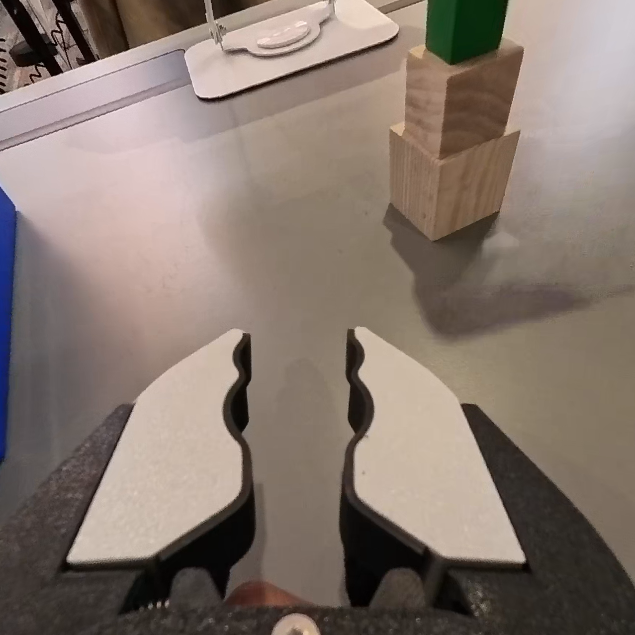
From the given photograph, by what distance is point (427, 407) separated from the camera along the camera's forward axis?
0.091m

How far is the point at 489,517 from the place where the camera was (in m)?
0.066

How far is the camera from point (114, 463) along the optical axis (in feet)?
0.240

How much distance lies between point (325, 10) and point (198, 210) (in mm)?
350

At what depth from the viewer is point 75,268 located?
0.300 metres

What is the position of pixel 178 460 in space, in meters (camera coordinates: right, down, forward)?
(-0.027, 0.029, 0.075)

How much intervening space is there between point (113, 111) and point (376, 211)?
36.2cm

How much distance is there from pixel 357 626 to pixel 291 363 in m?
0.172

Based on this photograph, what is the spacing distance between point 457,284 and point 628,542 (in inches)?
5.51

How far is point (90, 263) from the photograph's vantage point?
30.2 cm

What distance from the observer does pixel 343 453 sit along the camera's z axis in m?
0.182

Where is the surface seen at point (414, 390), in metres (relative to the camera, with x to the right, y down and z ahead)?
(0.023, 0.019, 0.097)

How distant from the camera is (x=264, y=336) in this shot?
23.2cm

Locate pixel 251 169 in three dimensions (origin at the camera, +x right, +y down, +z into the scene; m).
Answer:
(-0.056, -0.118, 0.347)

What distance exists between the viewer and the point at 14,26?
8.720ft

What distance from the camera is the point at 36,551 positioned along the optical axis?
2.24 inches
